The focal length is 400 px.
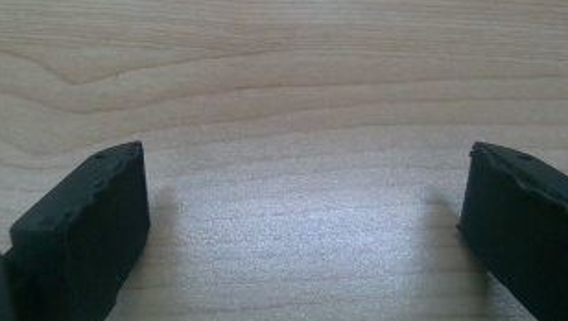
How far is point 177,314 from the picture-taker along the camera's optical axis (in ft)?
0.35

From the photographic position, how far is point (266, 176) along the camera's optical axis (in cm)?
12.5

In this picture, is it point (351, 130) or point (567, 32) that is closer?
point (351, 130)

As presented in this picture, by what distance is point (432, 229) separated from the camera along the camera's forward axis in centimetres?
11.9

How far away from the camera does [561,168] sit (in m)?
0.13

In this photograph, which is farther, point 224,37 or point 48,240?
point 224,37

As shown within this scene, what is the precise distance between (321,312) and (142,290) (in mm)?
49

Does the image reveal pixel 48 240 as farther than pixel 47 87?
No

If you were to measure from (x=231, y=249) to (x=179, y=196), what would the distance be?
0.91 inches

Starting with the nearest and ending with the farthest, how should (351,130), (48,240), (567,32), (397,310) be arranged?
1. (48,240)
2. (397,310)
3. (351,130)
4. (567,32)

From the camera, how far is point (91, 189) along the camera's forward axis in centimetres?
7.4

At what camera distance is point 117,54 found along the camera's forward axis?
14.6 centimetres

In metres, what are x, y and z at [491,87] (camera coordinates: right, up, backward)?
(0.073, 0.026, -0.142)

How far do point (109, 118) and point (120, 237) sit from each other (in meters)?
0.07

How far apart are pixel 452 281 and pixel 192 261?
0.07m

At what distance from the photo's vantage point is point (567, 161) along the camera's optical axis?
0.13 m

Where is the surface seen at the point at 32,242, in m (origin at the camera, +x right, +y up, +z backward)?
(-0.040, -0.013, -0.062)

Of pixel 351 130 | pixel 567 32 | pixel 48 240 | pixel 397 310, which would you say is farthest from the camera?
pixel 567 32

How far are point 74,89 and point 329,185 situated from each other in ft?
0.31

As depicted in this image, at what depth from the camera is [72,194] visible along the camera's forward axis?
0.07 m

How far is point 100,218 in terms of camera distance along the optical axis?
74 millimetres

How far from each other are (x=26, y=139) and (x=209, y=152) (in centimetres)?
6.1

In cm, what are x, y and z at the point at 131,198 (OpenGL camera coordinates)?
(-3.3, -0.8, -8.7)
